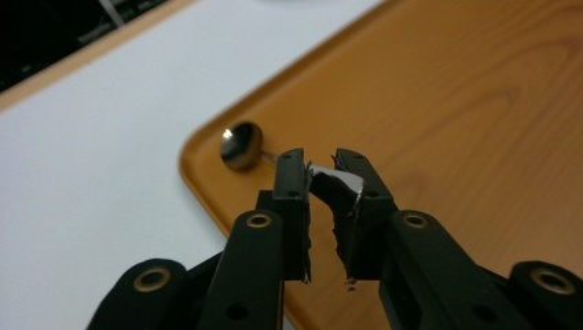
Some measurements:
Input: Now determine: the spot at [74, 242] or the spot at [55, 96], which is farther from the camera?
Output: I think the spot at [55, 96].
Input: What's the range from the camera to the wooden tray at [483, 103]?
Output: I'd estimate 20.6 centimeters.
Input: depth of the small metal spoon at [244, 146]
Output: Its depth is about 20.4 centimeters.
Input: I need to know which of the spot at [296, 244] and the spot at [316, 316] is farther from the camera.
Output: The spot at [316, 316].
Input: Now find how far the wooden tray at [483, 103] is from the small metal spoon at [244, 146].
Output: Estimated: 16.9 centimeters.
Input: Now find how far the spot at [341, 113] is from the spot at [278, 227].
Output: Best guess: 16.9 centimeters.
Input: distance from the spot at [55, 96] to the spot at [40, 48]?
Output: About 152.3 centimeters apart.
Input: Next: the spot at [40, 48] or the spot at [278, 227], which is closer to the camera?
Output: That would be the spot at [278, 227].
